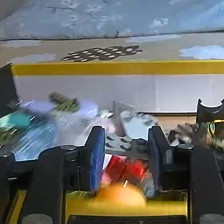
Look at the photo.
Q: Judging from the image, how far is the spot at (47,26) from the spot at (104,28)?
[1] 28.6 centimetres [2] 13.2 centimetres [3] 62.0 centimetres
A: 1
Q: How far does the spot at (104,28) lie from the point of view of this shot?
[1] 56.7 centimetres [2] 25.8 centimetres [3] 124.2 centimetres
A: 3
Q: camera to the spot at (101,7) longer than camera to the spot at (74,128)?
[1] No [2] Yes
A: 2
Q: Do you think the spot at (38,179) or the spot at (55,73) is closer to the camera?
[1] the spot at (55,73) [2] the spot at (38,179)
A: 2
